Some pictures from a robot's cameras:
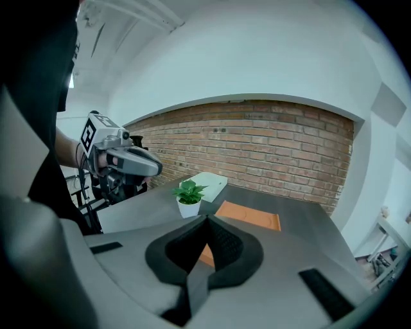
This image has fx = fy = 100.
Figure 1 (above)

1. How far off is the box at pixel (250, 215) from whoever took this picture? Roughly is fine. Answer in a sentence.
From where the picture was taken, the box at pixel (250, 215) is about 0.36 metres away.
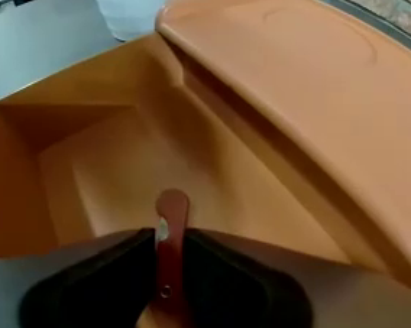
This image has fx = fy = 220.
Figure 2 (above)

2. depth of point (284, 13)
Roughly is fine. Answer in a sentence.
The camera is separated from point (284, 13) by 0.14 metres.
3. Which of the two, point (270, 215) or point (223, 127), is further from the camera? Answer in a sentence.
Measured from the camera, the farther of point (270, 215) and point (223, 127) is point (223, 127).
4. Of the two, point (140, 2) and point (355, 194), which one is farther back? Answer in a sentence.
Between point (140, 2) and point (355, 194), the more distant from the lens is point (140, 2).
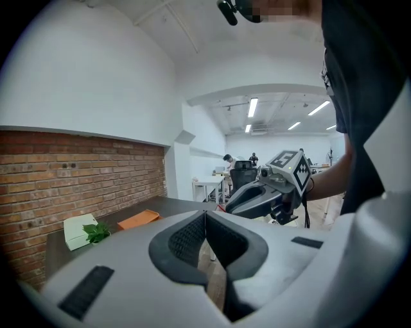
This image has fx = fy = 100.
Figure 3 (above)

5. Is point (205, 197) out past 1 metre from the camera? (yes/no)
Yes
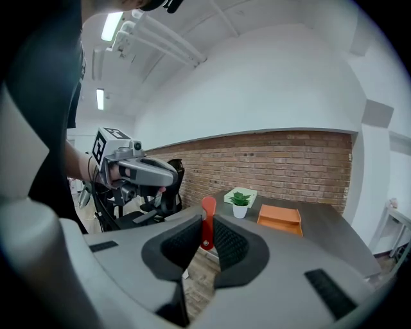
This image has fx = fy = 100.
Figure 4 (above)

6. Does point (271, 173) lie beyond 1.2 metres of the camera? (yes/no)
No
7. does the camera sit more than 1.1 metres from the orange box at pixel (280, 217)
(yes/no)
No
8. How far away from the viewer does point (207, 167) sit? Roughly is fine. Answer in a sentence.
The depth of point (207, 167) is 1.40 metres.
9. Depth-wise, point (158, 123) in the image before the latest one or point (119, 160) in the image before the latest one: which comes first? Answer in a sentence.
Between point (158, 123) in the image before the latest one and point (119, 160) in the image before the latest one, the one that comes first in depth is point (119, 160) in the image before the latest one.
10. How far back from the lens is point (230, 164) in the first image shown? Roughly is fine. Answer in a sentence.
Along the camera's viewing axis, point (230, 164) in the first image shown is 0.80 metres out.
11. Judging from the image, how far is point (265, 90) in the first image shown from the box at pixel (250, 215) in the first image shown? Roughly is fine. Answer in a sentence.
Point (265, 90) in the first image shown and the box at pixel (250, 215) in the first image shown sit about 0.70 metres from each other.
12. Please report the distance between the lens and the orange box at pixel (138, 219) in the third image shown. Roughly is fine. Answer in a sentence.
The distance between the lens and the orange box at pixel (138, 219) in the third image shown is 0.51 metres.
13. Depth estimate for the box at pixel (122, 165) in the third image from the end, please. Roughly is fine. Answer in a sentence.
The range from the camera to the box at pixel (122, 165) in the third image from the end is 0.14 metres.
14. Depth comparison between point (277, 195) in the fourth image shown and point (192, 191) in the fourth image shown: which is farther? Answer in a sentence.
From the camera's viewpoint, the farther of point (277, 195) in the fourth image shown and point (192, 191) in the fourth image shown is point (192, 191) in the fourth image shown.
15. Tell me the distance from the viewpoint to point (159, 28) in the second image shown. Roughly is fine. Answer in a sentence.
The scene depth at point (159, 28) in the second image shown is 0.12 metres.
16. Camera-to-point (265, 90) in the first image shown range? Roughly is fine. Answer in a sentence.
The distance from the camera to point (265, 90) in the first image shown comes out to 0.45 metres.
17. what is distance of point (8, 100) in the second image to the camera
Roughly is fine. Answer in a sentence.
The distance from the camera to point (8, 100) in the second image comes out to 0.10 metres.
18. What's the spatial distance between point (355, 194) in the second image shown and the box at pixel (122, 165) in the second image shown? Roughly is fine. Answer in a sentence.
distance from point (355, 194) in the second image shown to the box at pixel (122, 165) in the second image shown is roughly 0.13 metres
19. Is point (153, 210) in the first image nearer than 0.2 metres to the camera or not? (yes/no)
No
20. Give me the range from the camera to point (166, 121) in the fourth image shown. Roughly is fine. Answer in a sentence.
Point (166, 121) in the fourth image shown is at a depth of 1.83 metres.
